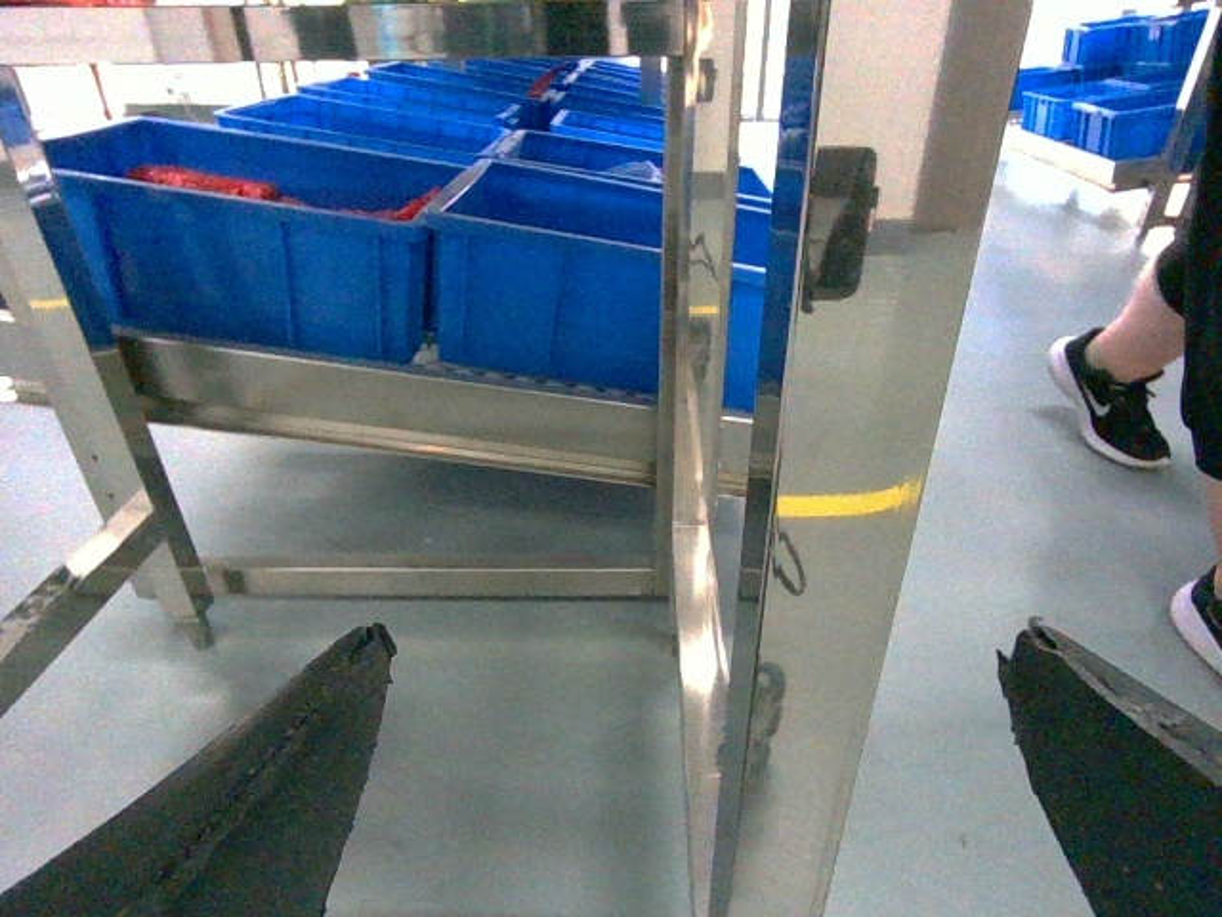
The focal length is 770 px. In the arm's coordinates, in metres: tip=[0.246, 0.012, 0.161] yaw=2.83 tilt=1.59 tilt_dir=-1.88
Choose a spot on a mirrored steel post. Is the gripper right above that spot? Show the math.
Mirrored steel post: pixel (841, 442)
Where the gripper would land: below the image
Offset right in the image ≈ 0.043 m
Offset up in the image ≈ 0.086 m
Image right, in the arm's axes = (cos(yaw), sin(yaw)) = (cos(2.83), sin(2.83)) = (-0.952, 0.307)
Image up, in the arm's axes = (-sin(yaw), cos(yaw)) = (-0.307, -0.952)
Move = offset right * image right + offset up * image up = 0.043 * (-0.952, 0.307) + 0.086 * (-0.307, -0.952) = (-0.067, -0.069) m
New position = tip + move = (0.246, 0.012) + (-0.067, -0.069) = (0.179, -0.057) m
Distance to move = sqrt((-0.067)^2 + (-0.069)^2) = 0.096 m
Lined up (within 0.02 m)? 0.096 >= 0.02, so no
